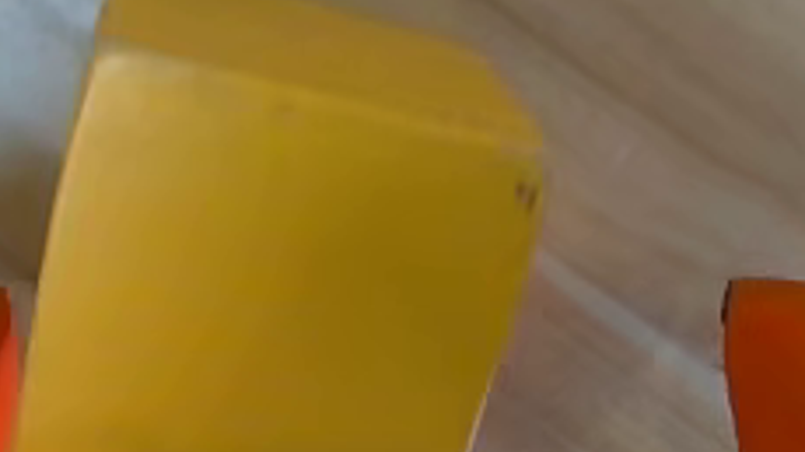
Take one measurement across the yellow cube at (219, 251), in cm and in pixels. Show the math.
Actual size ≈ 3.9 cm
Opposite edges: (53, 209), (511, 327)
Size in pixels = √((511 - 53)² + (327 - 209)²) = 473 px
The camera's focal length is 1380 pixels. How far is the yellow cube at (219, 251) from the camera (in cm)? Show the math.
Depth = focal length × actual size / size in pixels = 1380 × 3.9 / 473 = 11.4 cm
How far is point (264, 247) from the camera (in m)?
0.11
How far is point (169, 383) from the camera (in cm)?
11.6
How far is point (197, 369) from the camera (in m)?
0.12
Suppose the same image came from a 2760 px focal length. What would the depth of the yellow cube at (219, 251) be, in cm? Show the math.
Depth = focal length × actual size / size in pixels = 2760 × 3.9 / 473 = 22.8 cm
